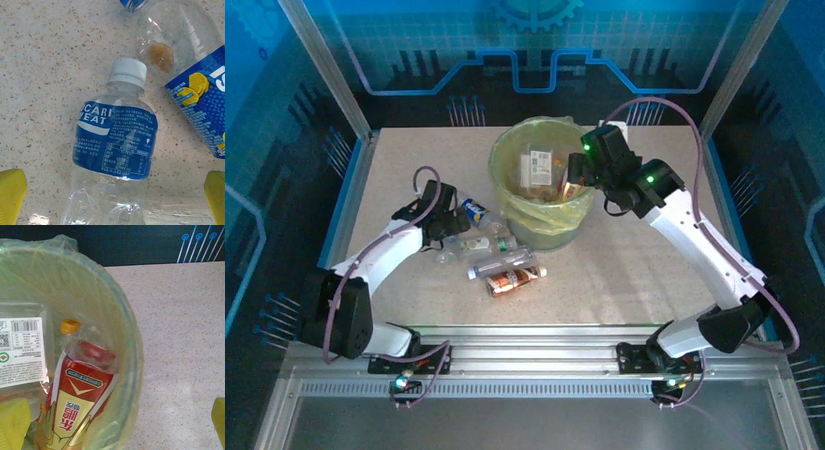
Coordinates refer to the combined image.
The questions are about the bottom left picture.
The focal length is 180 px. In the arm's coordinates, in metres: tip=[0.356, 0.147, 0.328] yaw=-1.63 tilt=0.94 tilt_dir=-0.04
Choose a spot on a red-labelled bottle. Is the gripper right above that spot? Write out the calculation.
Red-labelled bottle: pixel (77, 398)
Spot straight below the gripper: (122, 413)
Error right in the picture ≈ -0.046 m
Error up in the picture ≈ 0.021 m
Picture right, in the arm's axes = (cos(yaw), sin(yaw)) = (cos(-1.63), sin(-1.63)) = (-0.059, -0.998)
Picture up, in the arm's axes = (-sin(yaw), cos(yaw)) = (0.998, -0.059)
Move = error right × picture right + error up × picture up = -0.046 × (-0.059, -0.998) + 0.021 × (0.998, -0.059) = (0.024, 0.045) m
Goal = tip + move = (0.356, 0.147) + (0.024, 0.045) = (0.380, 0.192) m
Length of the move = √(0.024² + 0.045²) = 0.051 m
Lined up (within 0.02 m)? 0.051 ≥ 0.02, so no
